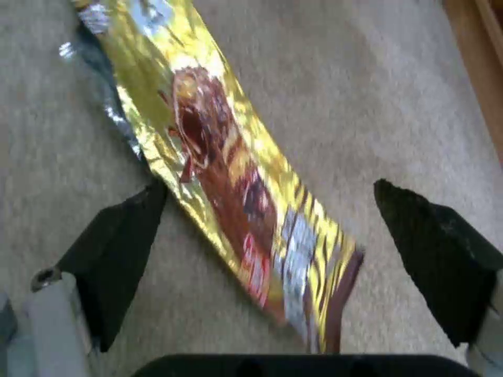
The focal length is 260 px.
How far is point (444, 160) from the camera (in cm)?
35.3
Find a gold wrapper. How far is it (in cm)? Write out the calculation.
Position in the image: (236, 178)
Edge pixels: (175, 196), (267, 132)
Span in the image = √((267 − 175)² + (196 − 132)²) = 112 px
True span ≈ 7.1 cm
Depth = focal length × true span / span in the image = 260 × 7.1 / 112 = 16.5 cm
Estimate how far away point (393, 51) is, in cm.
35.4
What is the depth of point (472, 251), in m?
0.076
